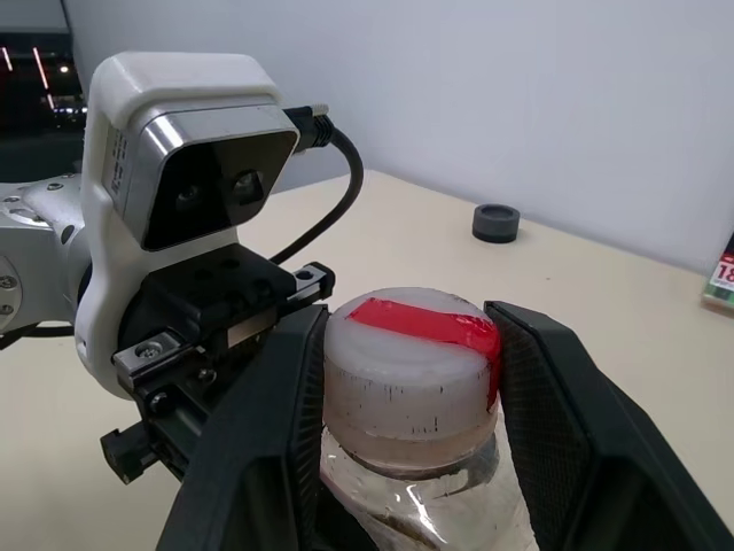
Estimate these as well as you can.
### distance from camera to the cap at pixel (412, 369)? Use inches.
About 3.3 in

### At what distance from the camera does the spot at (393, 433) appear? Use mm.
About 88 mm

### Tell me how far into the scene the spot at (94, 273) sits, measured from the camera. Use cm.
About 13.7 cm

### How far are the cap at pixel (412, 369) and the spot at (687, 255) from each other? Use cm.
About 61.3 cm

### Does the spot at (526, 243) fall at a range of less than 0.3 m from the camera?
Nope

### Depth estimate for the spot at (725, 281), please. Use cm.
About 46.0 cm

